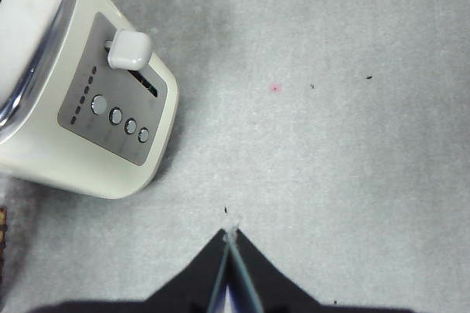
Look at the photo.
From the wrist cam's point of view, where is the button at x=100, y=103 relative to the gripper's aim, horizontally and vertically? Measure in cm. Round it. Spell it out.
Left by ten centimetres / up by three centimetres
Measure how far the toaster at x=80, y=96 is from the gripper's fingertips. Measure in cm. Round it. Spell it out.
Sixteen centimetres
Can you tell how far the button at x=100, y=103 is from the camera? Measure in cm. Round it. Spell it out.
Twenty-five centimetres
